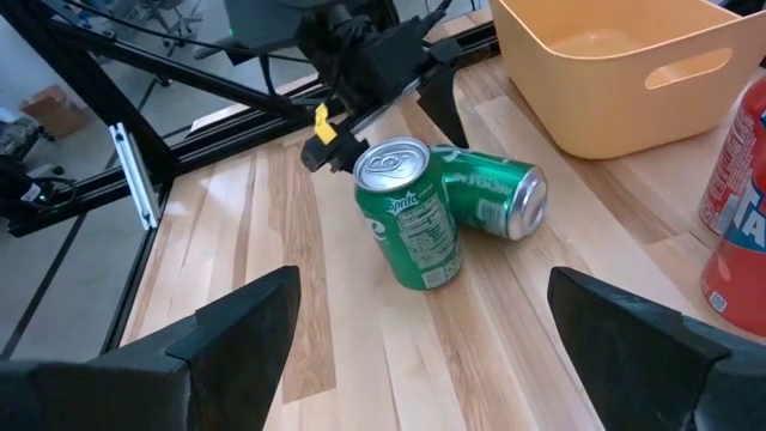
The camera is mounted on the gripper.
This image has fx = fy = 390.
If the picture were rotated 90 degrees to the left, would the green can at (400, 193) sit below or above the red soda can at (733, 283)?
Below.
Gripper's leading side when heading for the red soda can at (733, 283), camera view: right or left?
Right.
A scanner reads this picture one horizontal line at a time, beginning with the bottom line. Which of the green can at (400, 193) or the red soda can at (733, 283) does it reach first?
The red soda can.
